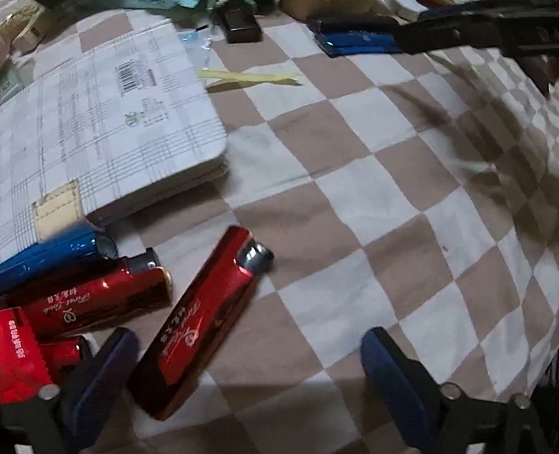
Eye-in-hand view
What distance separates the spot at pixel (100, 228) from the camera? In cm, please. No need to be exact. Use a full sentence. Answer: The estimated depth of the spot at pixel (100, 228) from the camera is 10 cm.
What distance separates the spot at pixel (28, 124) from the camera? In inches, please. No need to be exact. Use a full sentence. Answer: Measured from the camera, the spot at pixel (28, 124) is 4 in away.
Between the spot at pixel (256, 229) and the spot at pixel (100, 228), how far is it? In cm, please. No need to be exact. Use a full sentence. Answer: The spot at pixel (100, 228) and the spot at pixel (256, 229) sit about 6 cm from each other.
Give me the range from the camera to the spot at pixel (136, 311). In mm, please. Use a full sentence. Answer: The spot at pixel (136, 311) has a depth from the camera of 96 mm.
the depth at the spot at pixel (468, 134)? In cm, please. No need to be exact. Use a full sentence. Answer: From the viewpoint of this photo, the spot at pixel (468, 134) is 16 cm away.
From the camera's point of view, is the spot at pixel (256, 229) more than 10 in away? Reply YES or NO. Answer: NO.
